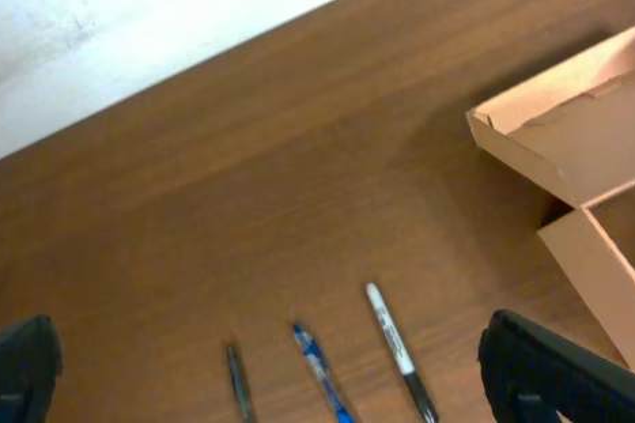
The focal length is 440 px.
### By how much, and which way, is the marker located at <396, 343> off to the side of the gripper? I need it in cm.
11.5 centimeters right

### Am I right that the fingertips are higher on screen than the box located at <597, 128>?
no

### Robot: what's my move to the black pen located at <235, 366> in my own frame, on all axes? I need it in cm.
3.9 centimeters left, 29.4 centimeters down and 24.6 centimeters forward

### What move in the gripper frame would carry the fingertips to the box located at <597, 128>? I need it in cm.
27.8 centimeters right, 5.5 centimeters down and 28.7 centimeters forward

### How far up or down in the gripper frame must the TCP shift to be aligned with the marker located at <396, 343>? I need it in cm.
24.9 centimeters down

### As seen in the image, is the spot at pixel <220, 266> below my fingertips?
no

